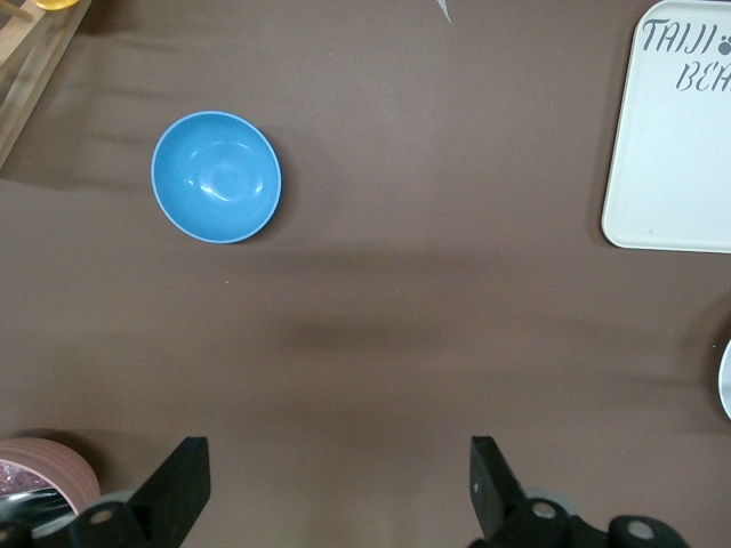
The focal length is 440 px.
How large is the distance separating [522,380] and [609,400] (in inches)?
4.79

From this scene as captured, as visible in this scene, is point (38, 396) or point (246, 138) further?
point (38, 396)

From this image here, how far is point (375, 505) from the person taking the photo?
61.1 cm

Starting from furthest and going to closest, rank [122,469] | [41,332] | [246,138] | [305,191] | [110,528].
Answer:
1. [122,469]
2. [41,332]
3. [305,191]
4. [246,138]
5. [110,528]

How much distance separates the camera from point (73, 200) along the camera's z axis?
510 millimetres

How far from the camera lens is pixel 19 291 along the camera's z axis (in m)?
0.535

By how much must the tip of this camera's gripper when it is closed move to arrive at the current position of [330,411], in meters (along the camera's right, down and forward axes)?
(-0.040, 0.111, 0.412)

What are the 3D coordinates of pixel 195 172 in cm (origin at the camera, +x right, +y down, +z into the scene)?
(-19.1, -11.7, 48.5)

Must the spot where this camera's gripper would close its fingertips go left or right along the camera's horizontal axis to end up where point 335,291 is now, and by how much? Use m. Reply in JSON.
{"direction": "left", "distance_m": 0.031}

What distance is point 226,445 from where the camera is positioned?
1.925ft

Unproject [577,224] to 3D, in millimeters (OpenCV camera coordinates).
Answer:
(247, -65, 523)

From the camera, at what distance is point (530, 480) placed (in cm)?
60.4

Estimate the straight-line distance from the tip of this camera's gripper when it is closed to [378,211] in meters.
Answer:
0.380

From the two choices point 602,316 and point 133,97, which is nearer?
point 133,97

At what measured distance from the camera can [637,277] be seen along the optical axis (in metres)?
0.539

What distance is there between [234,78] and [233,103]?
0.026 m

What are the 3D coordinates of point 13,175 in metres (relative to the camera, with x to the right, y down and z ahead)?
(-0.408, -0.119, 0.502)

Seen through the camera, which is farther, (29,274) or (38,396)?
(38,396)

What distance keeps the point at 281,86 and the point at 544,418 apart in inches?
20.59

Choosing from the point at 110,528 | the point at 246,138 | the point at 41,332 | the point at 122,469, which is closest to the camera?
the point at 110,528

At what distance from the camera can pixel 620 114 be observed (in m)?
0.492

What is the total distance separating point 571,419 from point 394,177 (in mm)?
393

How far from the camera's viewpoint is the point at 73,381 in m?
0.564

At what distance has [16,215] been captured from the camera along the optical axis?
513 millimetres

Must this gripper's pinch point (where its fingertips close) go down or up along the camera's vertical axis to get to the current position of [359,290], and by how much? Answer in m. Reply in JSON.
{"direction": "up", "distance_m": 0.048}

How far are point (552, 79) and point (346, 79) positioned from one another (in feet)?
0.743

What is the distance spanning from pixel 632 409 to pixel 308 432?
1.406ft
